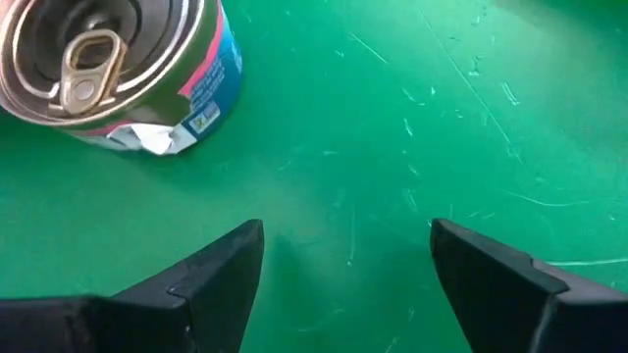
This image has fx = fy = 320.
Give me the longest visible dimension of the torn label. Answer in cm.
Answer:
3.3 centimetres.
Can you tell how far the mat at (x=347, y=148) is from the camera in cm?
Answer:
13.2 centimetres.
